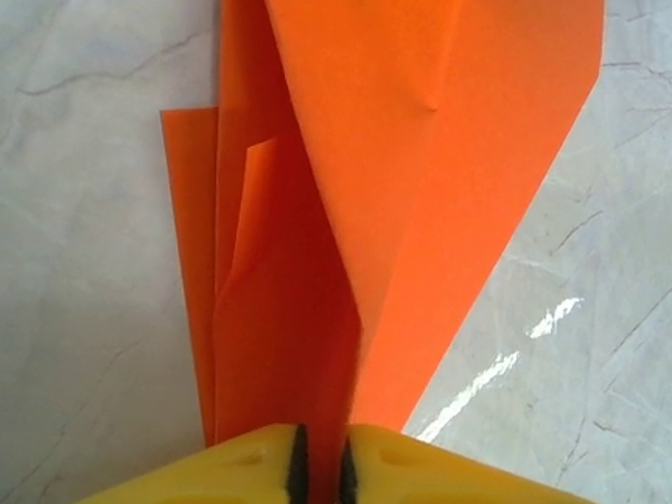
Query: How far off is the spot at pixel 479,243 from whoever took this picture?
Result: 12.1 cm.
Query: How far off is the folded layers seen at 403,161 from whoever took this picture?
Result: 10.4 cm.
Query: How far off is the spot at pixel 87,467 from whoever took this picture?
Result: 7.9 cm.
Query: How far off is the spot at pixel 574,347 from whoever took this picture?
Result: 14.7 cm.
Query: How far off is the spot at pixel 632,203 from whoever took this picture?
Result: 15.5 cm.
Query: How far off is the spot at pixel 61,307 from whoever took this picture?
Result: 7.4 cm.
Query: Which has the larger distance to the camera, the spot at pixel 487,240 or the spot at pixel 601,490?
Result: The spot at pixel 601,490.
